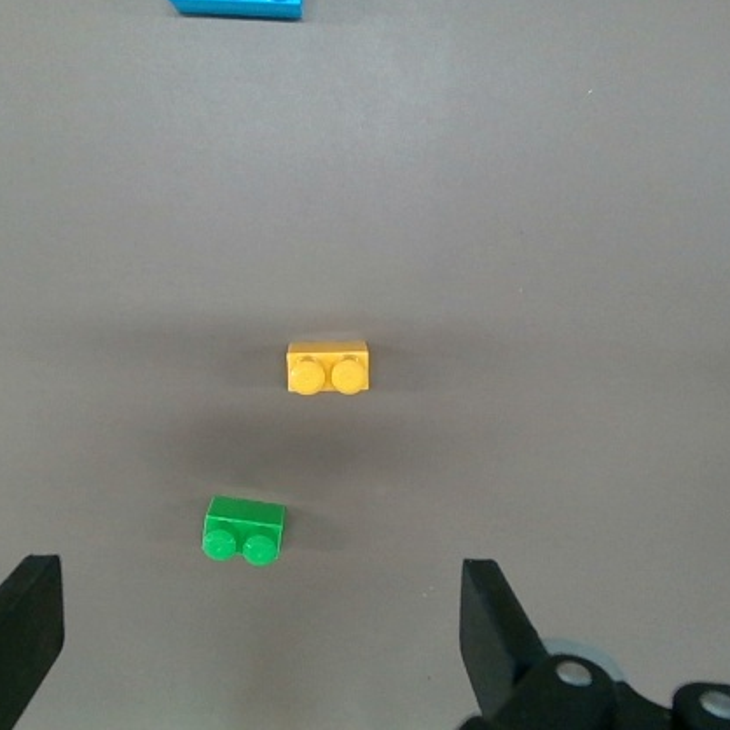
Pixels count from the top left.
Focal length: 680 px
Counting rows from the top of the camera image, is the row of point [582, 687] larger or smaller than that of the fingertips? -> The row number is larger for point [582, 687].
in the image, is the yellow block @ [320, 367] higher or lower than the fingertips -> The yellow block @ [320, 367] is higher in the image.
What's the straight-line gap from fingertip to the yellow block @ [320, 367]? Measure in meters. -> I estimate 0.351m.
